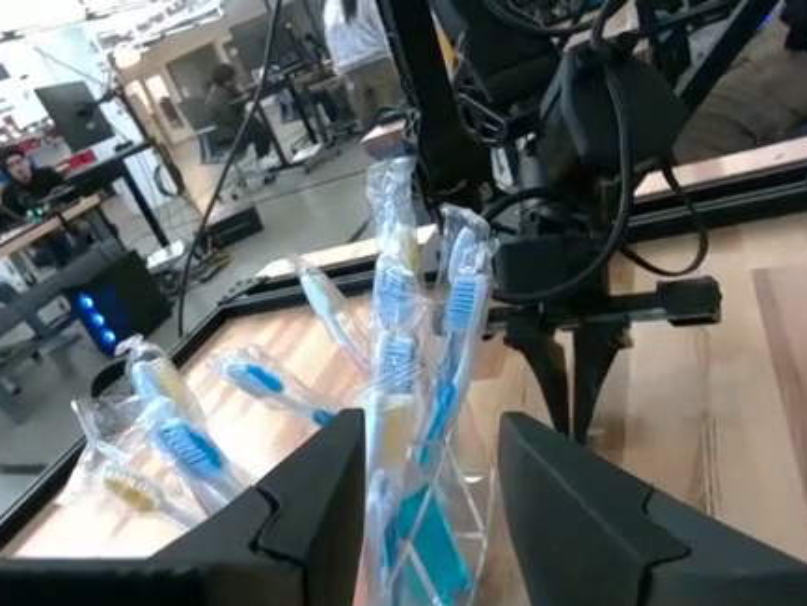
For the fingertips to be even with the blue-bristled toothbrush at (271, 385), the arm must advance 177 mm.
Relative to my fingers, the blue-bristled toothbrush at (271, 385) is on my left.
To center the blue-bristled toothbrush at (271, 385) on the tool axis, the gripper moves 61 mm left and 67 mm down.
